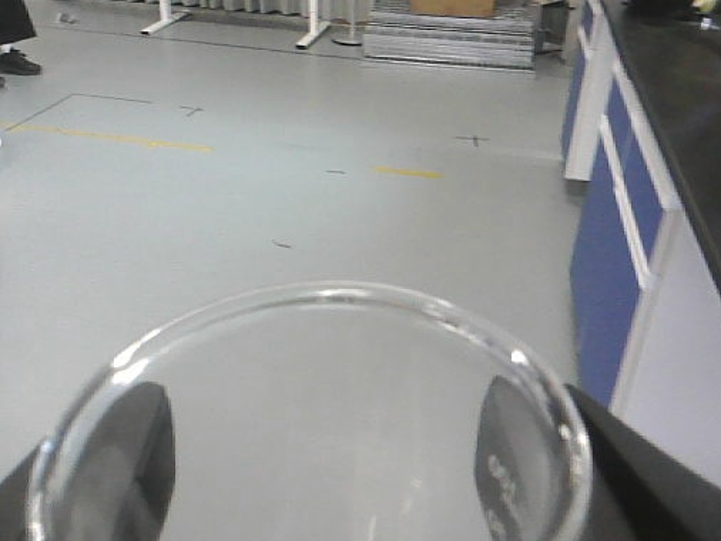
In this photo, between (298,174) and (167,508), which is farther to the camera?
(298,174)

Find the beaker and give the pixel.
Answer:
[309,457]

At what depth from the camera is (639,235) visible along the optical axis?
4.111 feet

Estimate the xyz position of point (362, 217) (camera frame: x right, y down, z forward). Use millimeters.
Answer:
(7, -187, 2437)

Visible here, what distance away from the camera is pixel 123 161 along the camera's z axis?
2.76m

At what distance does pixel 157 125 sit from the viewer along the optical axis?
3.10m

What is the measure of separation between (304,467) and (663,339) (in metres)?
1.19

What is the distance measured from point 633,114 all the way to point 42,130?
2.51m

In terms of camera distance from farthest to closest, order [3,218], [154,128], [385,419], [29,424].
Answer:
[154,128] → [3,218] → [29,424] → [385,419]

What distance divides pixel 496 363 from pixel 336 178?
262.1 centimetres

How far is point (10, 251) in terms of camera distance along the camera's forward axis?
2.15 metres

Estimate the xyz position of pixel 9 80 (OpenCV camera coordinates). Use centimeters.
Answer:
(-182.5, -99.1, 357.2)

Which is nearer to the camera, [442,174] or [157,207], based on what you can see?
[157,207]

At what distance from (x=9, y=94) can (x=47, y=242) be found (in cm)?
159.5

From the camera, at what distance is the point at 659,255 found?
1.14 m

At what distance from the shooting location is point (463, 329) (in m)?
0.11

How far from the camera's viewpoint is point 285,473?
5.04 inches

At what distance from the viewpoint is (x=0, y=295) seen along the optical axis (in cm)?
194.8
